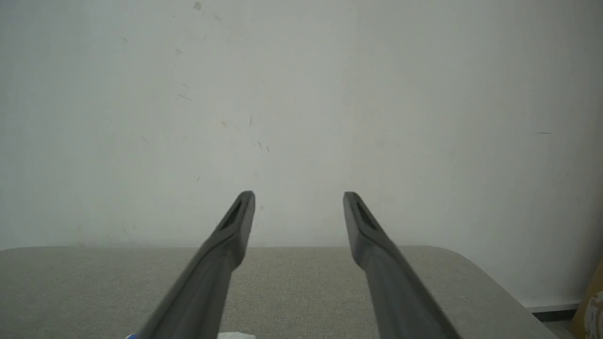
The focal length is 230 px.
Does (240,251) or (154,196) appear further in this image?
(154,196)

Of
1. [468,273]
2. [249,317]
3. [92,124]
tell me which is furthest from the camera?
[92,124]

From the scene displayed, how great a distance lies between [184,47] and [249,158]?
27.5cm

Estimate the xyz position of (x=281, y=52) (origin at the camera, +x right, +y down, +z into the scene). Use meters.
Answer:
(-0.039, -0.242, 0.479)

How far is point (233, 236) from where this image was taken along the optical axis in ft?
0.270

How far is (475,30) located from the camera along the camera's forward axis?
1.467ft

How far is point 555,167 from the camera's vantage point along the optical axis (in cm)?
52.0

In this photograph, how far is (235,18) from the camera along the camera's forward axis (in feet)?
1.523

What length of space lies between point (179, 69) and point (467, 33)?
603mm

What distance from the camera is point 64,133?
0.554 meters

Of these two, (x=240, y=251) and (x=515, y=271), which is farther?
(x=515, y=271)

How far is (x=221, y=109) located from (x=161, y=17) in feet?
0.725

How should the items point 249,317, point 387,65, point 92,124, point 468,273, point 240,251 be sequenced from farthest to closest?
point 92,124 → point 387,65 → point 468,273 → point 249,317 → point 240,251

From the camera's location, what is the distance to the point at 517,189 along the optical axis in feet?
1.777

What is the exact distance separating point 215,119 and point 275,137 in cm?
14.4

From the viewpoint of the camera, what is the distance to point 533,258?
59.4 centimetres

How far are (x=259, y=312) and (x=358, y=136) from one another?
1.278ft

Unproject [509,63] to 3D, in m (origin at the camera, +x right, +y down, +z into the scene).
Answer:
(0.436, -0.221, 0.461)

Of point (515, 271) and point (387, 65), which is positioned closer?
point (387, 65)

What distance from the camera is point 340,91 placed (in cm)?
49.6

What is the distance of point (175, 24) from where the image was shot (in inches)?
18.60

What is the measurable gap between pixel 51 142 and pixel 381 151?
32.44 inches

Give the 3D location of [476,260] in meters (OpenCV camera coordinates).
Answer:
(0.471, 0.243, 0.603)
